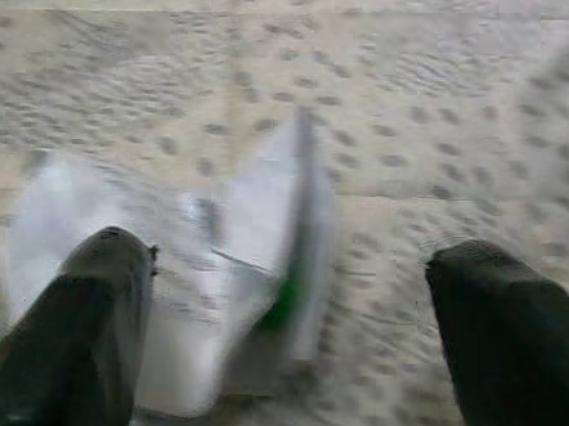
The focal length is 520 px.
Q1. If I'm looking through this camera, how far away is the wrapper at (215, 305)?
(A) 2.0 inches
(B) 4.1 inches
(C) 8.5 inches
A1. (B)

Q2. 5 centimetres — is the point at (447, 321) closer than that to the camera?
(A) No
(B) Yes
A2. (A)

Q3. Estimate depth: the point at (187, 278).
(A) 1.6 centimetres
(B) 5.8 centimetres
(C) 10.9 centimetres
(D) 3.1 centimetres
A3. (C)

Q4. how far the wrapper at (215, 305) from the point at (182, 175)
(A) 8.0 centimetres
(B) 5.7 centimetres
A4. (B)

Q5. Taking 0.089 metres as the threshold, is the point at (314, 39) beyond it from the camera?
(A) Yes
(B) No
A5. (A)

